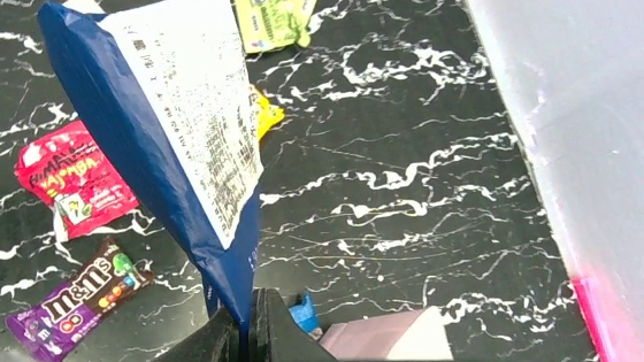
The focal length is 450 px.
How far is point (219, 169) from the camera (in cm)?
11.3
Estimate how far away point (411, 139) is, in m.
0.56
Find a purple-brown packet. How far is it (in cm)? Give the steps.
Position in the image: (52, 326)
Opposite edges: (25, 349), (127, 256)
Size in the image = √((127 − 25)² + (349 − 256)²) = 138 px
True size ≈ 12.0 cm
Distance from the camera = focal length × true size / size in the image = 450 × 12.0 / 138 = 39.1 cm
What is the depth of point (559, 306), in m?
0.56
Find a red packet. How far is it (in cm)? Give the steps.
Position in the image: (62, 167)
Opposite edges: (43, 137), (101, 225)
Size in the image = √((101 − 43)² + (225 − 137)²) = 105 px
True size ≈ 10.3 cm
Distance from the camera = focal length × true size / size in the image = 450 × 10.3 / 105 = 44.1 cm
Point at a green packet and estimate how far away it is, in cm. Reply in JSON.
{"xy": [274, 14], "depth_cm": 52.4}
